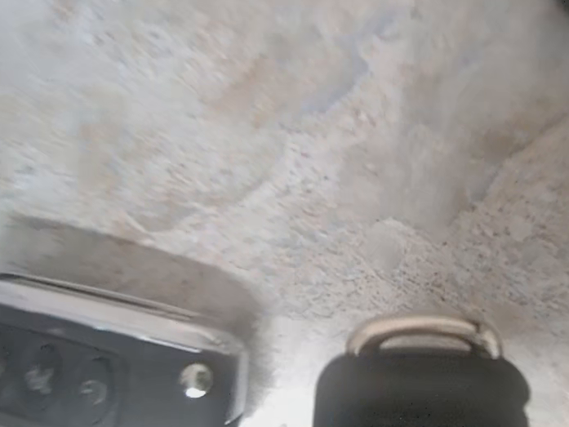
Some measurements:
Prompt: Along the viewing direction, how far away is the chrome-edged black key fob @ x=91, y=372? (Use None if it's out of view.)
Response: 138 mm, roughly.

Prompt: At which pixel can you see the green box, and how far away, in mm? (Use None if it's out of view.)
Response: None

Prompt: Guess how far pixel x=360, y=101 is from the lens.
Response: The depth is 127 mm.

